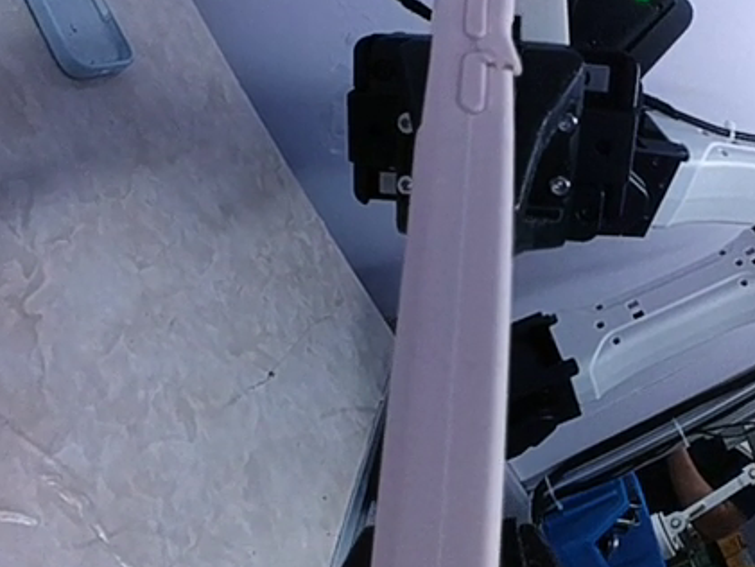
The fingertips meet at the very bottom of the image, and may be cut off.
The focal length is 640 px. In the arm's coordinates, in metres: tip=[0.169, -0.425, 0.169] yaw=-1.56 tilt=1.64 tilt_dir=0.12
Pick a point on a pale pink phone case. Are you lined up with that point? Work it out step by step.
Pale pink phone case: at (459, 253)
Where the gripper would land if it went straight down: below the picture
Gap right in the picture ≈ -0.045 m
Gap up in the picture ≈ -0.004 m
Picture right, in the arm's axes = (cos(yaw), sin(yaw)) = (cos(-1.56), sin(-1.56)) = (0.011, -1.000)
Picture up, in the arm's axes = (-sin(yaw), cos(yaw)) = (1.000, 0.011)
Move = gap right × picture right + gap up × picture up = -0.045 × (0.011, -1.000) + (-0.004) × (1.000, 0.011) = (-0.004, 0.045) m
Target = tip + move = (0.169, -0.425) + (-0.004, 0.045) = (0.165, -0.380) m
Length of the move = √((-0.004)² + 0.045²) = 0.045 m
Lined up (within 0.02 m)? 0.045 ≥ 0.02, so no
